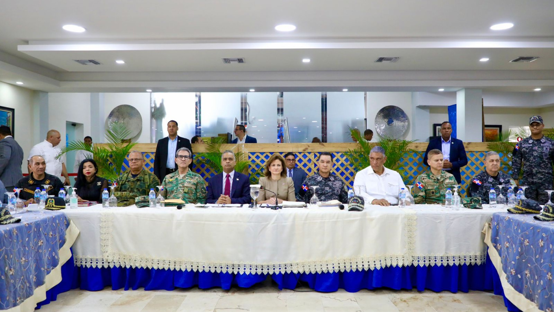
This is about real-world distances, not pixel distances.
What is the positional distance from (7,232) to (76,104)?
7752mm

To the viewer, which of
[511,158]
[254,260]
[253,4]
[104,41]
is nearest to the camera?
[254,260]

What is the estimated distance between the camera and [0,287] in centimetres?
215

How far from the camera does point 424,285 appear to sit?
3.10m

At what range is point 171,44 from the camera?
528cm

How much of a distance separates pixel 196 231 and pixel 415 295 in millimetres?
1639

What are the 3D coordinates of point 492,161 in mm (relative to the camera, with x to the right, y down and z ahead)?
(2002, 47, 3965)

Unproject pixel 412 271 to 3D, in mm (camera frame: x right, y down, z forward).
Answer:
(1010, 860, 3182)

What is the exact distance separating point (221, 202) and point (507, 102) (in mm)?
9265

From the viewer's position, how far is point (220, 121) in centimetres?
907

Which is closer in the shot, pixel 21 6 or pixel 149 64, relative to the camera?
pixel 21 6

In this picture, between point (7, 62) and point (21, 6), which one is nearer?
point (21, 6)

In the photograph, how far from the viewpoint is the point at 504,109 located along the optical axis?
11039 millimetres

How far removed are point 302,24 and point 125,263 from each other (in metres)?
3.04

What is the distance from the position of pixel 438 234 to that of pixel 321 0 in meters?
2.30

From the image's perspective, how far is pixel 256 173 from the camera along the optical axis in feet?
20.2

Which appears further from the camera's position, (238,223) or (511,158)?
(511,158)

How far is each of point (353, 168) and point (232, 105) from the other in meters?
3.57

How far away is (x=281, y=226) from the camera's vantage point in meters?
3.02

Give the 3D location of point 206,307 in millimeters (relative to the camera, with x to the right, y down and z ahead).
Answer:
(-470, 1004, 2846)

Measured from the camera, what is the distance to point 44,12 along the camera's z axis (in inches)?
166

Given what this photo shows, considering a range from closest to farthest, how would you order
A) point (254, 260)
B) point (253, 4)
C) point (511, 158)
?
point (254, 260) → point (253, 4) → point (511, 158)

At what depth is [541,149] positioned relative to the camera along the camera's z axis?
490 cm
